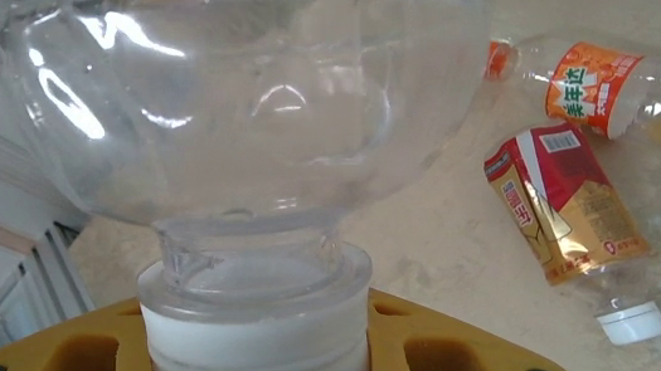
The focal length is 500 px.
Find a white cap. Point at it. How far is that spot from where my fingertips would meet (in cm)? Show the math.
Where the fingertips would meet: at (266, 311), depth: about 9.4 cm
White cap: at (638, 323), depth: about 27.2 cm
Ahead = object depth - fingertip depth = 27.2 - 9.4 = 17.8 cm
Right of the fingertips: about 20.7 cm
Down from the fingertips: about 7.2 cm
Distance = sqrt(ahead^2 + right^2 + down^2) = sqrt(17.8^2 + 20.7^2 + 7.2^2) = 28.2 cm
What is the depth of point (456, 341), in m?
0.07
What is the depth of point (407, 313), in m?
0.08
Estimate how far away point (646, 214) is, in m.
0.32
